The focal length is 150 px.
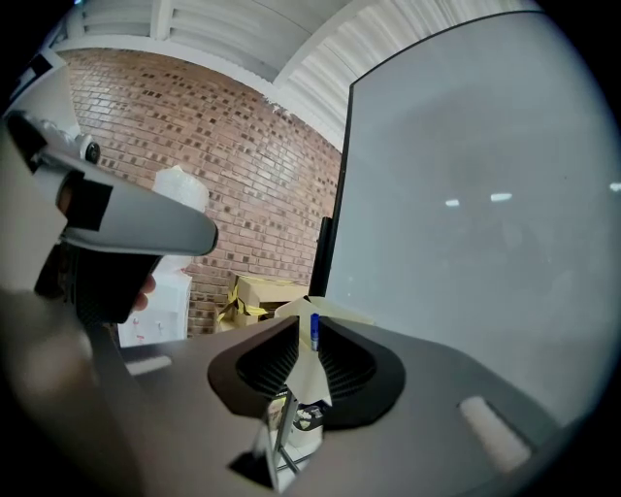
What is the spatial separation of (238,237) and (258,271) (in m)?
0.29

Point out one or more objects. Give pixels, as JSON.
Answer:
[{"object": "cream holder", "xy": [325, 309]}]

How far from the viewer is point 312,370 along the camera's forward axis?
138 mm

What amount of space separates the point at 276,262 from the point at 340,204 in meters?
0.92

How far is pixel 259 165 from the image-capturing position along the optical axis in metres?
1.02

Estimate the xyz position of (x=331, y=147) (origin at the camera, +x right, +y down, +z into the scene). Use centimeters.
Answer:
(26.3, -116.2, 152.5)

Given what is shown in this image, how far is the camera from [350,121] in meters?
0.34

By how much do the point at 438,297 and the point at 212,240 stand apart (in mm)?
228

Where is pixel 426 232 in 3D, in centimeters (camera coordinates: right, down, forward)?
(15.4, -1.8, 16.2)

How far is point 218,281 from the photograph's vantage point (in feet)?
2.87

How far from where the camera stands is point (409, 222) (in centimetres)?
18.4

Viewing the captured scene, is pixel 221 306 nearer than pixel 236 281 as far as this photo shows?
No

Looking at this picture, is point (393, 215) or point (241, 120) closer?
point (393, 215)

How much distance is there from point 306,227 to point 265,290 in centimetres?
82.1

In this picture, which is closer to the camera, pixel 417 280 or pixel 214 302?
pixel 417 280

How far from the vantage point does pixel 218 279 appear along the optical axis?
876 mm

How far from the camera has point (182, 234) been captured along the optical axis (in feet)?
0.21

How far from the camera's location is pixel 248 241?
3.285 ft
